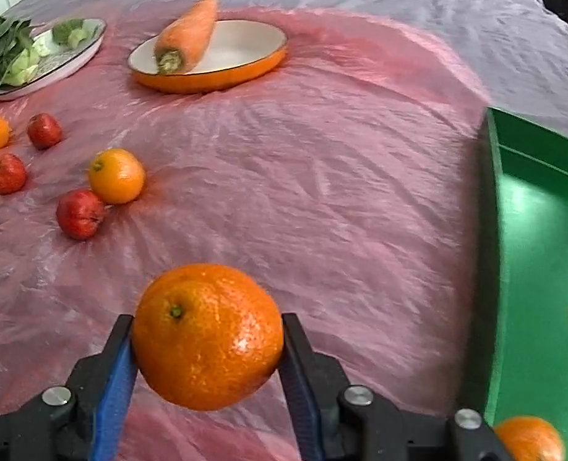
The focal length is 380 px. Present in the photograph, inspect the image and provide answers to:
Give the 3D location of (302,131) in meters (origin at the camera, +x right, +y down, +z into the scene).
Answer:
(0.014, -0.069, 0.262)

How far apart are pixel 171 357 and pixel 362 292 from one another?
118mm

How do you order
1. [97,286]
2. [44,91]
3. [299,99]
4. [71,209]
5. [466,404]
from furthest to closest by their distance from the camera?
1. [44,91]
2. [299,99]
3. [71,209]
4. [97,286]
5. [466,404]

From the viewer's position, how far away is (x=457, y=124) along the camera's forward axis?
28.8 cm

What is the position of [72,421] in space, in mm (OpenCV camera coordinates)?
(-43, 42, 65)

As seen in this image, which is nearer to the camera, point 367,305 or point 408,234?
point 367,305

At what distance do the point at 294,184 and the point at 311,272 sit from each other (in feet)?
0.207

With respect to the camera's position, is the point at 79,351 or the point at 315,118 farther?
the point at 315,118

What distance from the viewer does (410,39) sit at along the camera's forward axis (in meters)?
0.326

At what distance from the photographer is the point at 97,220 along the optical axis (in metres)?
0.217

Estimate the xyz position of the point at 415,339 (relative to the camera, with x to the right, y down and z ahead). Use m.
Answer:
(0.065, 0.052, 0.173)

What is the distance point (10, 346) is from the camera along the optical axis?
155 mm

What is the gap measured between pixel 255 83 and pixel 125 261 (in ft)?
0.699

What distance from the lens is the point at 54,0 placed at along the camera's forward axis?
600 millimetres

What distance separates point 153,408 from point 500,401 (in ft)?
0.544

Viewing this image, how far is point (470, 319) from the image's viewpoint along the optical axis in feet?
0.601

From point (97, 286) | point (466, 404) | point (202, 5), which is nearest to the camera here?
point (466, 404)

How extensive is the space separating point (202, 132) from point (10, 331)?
0.603 feet

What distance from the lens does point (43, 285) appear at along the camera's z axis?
18.3 cm

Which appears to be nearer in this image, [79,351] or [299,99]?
[79,351]

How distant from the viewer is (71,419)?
0.064m

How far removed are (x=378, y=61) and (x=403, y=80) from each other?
0.126 ft

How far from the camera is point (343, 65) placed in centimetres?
34.5
